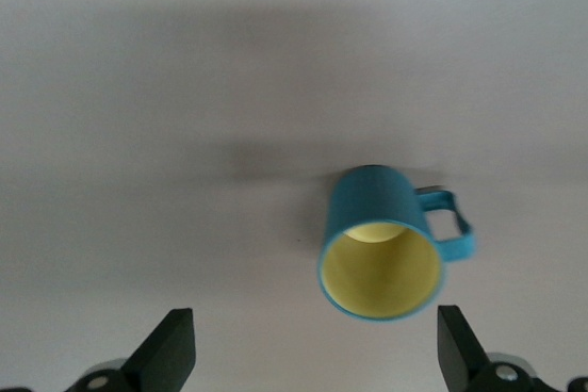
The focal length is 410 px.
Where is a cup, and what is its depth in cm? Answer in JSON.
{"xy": [381, 259], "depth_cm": 33.6}
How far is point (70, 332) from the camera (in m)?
0.412
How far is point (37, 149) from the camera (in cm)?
33.8
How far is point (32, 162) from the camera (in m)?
0.342
